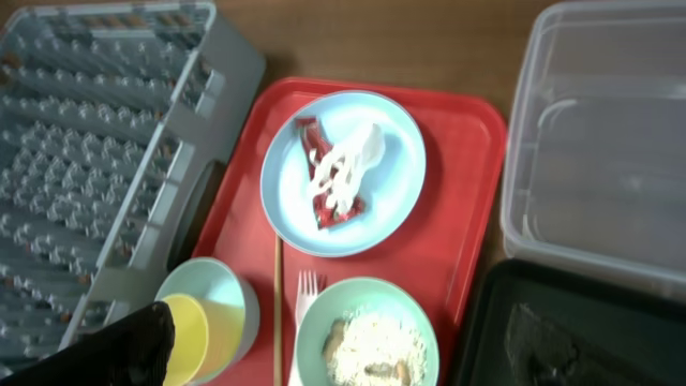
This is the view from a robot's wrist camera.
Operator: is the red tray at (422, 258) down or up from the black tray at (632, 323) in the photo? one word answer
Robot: Up
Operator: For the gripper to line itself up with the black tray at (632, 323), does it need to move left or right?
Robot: Right
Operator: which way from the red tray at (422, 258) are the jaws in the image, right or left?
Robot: Left
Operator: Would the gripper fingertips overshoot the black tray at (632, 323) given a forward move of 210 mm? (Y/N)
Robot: Y
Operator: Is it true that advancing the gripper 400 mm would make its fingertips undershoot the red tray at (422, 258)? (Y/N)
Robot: N
